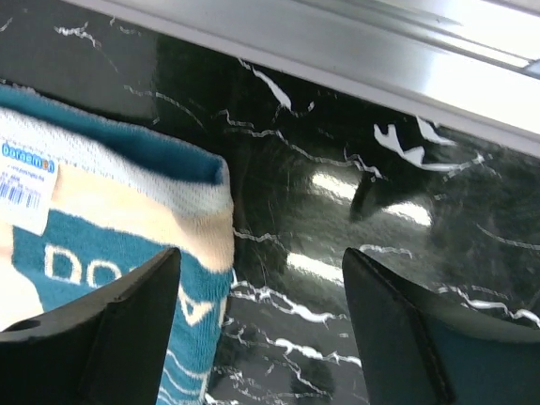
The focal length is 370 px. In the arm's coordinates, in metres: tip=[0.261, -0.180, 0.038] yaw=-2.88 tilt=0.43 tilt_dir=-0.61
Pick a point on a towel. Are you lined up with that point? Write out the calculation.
Towel: pixel (76, 194)
Spot straight below the gripper: (277, 221)
Offset right in the image ≈ -0.099 m
Offset up in the image ≈ 0.007 m
Image right, in the arm's axes = (cos(yaw), sin(yaw)) = (cos(-2.88), sin(-2.88)) = (-0.966, -0.259)
Image up, in the arm's axes = (-sin(yaw), cos(yaw)) = (0.259, -0.966)
Move = offset right × image right + offset up × image up = -0.099 × (-0.966, -0.259) + 0.007 × (0.259, -0.966) = (0.097, 0.019) m
Target = tip + move = (0.261, -0.180) + (0.097, 0.019) = (0.358, -0.161) m
Distance to move = √(0.097² + 0.019²) = 0.099 m
Lined up (within 0.02 m)? 0.099 ≥ 0.02, so no
